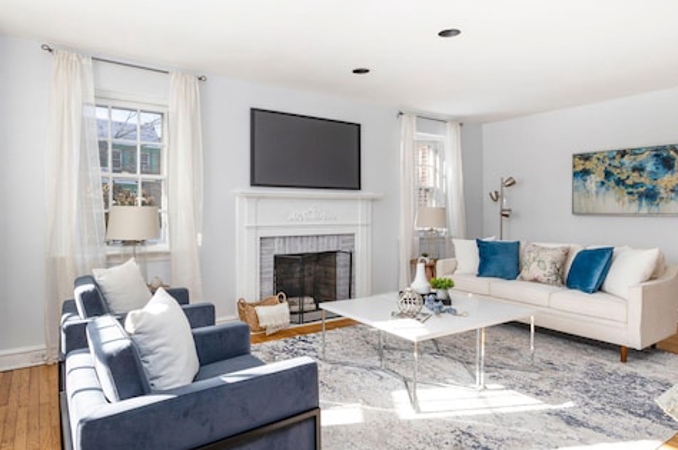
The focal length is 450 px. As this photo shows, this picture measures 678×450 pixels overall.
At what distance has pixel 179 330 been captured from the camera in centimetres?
192

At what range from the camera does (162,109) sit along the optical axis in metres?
4.22

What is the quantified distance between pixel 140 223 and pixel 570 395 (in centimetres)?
328

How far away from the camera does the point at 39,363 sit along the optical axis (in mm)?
3665

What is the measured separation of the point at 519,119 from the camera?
246 inches

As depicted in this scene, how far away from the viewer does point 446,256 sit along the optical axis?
20.9 ft

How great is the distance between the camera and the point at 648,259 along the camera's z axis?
364cm

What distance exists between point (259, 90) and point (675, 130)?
4484mm

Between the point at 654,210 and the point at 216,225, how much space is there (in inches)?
186

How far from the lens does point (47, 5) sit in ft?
9.69

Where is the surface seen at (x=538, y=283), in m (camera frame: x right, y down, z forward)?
(1.98, 0.58, 4.36)

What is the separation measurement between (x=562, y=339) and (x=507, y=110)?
3075mm

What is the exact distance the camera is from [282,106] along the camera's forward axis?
490cm

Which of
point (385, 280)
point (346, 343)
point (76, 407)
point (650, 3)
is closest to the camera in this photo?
point (76, 407)

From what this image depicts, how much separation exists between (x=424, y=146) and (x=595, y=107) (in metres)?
2.17

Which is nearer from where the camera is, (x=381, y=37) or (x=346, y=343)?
(x=381, y=37)

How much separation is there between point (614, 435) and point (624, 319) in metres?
1.39

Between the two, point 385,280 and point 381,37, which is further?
point 385,280

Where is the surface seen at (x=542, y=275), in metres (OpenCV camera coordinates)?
(2.01, 0.49, 4.33)

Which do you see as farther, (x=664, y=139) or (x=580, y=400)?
(x=664, y=139)

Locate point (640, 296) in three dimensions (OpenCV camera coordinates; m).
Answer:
(2.34, 0.55, 3.39)

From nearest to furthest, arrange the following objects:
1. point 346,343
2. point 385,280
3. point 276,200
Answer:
point 346,343 → point 276,200 → point 385,280

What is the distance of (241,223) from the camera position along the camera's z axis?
4.60m
